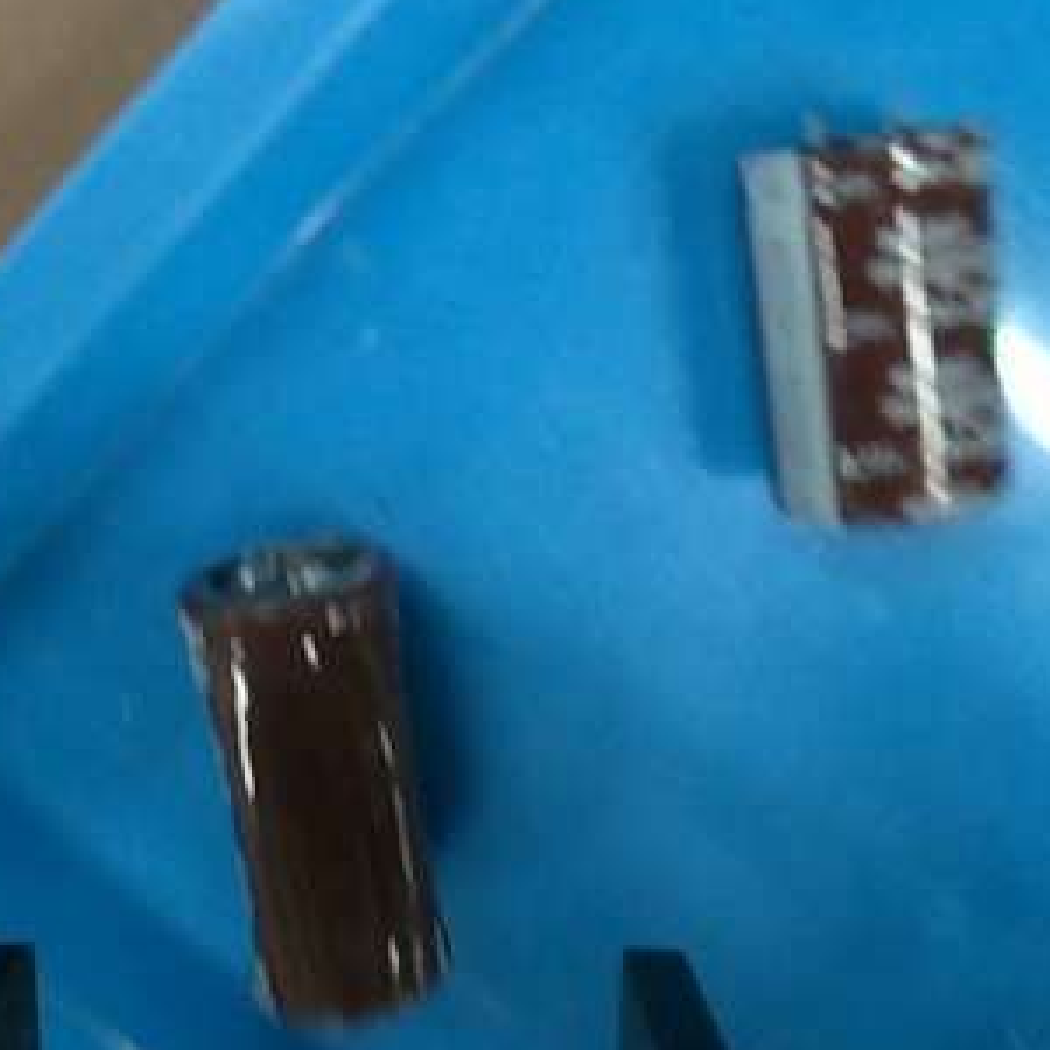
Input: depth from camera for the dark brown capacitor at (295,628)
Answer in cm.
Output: 17.1 centimeters
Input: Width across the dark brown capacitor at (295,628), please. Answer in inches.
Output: 0.9 inches
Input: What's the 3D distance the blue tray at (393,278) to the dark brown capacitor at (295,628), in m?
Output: 0.050 meters
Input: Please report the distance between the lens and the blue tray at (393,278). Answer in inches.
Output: 7.2 inches
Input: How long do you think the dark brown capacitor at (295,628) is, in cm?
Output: 6.4 centimeters
